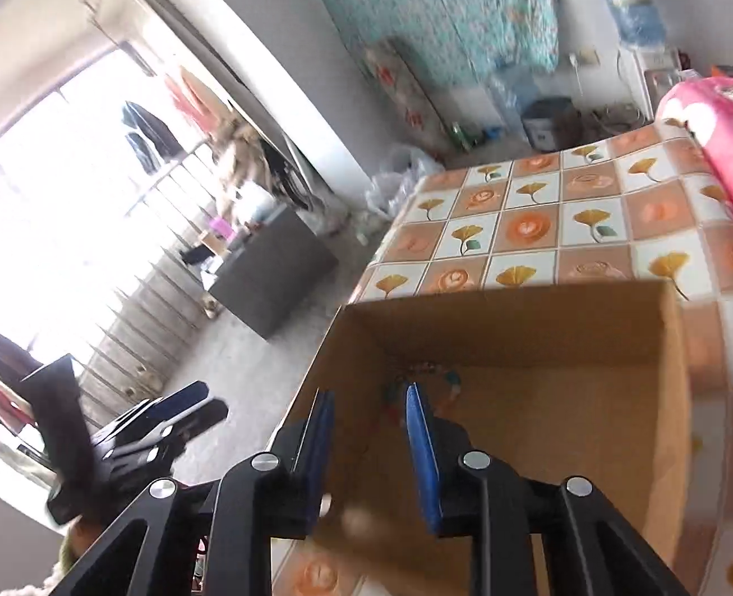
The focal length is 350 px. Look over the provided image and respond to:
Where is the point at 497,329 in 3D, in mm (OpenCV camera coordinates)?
(116, 27, 290)

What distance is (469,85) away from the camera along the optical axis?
162.0 centimetres

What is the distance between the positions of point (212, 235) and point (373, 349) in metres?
1.550

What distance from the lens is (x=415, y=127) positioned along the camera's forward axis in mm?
1763

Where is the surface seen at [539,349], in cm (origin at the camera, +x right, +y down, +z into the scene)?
(15.9, 4.6, 28.6)

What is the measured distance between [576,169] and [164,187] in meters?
2.667

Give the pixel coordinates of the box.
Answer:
[674,392]

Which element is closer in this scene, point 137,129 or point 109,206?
point 137,129

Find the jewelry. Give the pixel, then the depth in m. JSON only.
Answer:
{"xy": [430, 377], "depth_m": 0.368}

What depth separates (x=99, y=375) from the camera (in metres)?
1.873

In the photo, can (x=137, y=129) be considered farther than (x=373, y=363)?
Yes

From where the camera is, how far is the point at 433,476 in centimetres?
7.5

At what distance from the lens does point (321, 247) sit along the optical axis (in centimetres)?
168.6

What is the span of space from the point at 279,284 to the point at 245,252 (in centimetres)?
23.4

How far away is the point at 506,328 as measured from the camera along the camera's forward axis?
28.5 cm

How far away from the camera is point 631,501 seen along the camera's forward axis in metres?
0.169

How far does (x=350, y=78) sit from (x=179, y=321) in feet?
6.758

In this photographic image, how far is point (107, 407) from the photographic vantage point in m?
1.881

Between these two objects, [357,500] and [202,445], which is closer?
[357,500]
